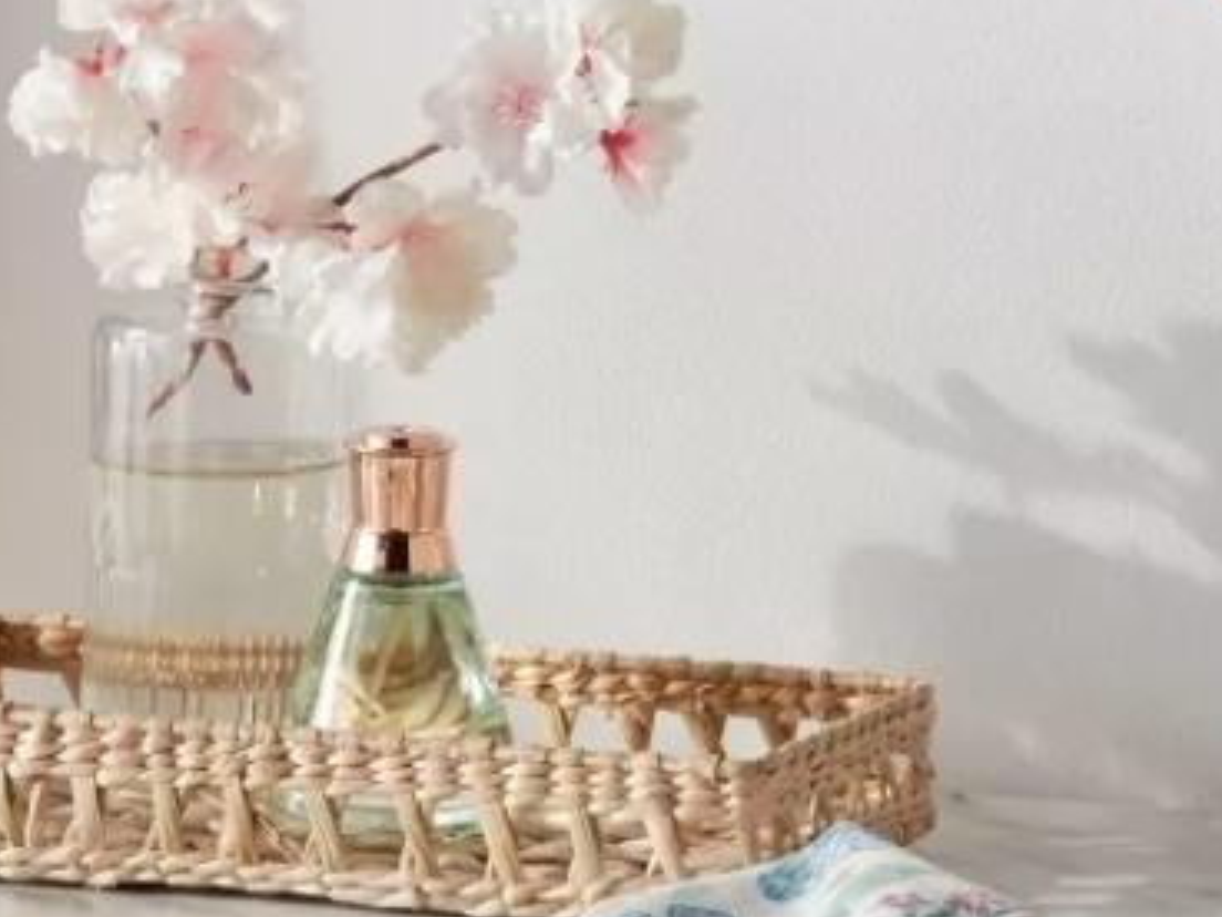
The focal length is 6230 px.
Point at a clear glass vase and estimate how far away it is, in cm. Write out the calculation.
Pixel: (207, 503)
Endpoints: (190, 719), (227, 280)
Span in the image = sqrt((227 - 190)^2 + (719 - 280)^2) = 441 px
Physical span: about 11.8 cm
Depth = focal length * physical span / span in the image = 6230 * 11.8 / 441 = 166.7 cm
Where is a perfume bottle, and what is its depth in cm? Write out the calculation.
Pixel: (396, 606)
Endpoints: (353, 828), (396, 426)
Span in the image = sqrt((396 - 353)^2 + (828 - 426)^2) = 404 px
Physical span: about 10.6 cm
Depth = focal length * physical span / span in the image = 6230 * 10.6 / 404 = 163.5 cm
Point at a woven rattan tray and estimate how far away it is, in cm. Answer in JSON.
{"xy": [330, 795], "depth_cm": 159.5}
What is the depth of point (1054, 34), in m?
1.72
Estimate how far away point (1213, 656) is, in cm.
173.2
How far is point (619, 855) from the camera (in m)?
1.57
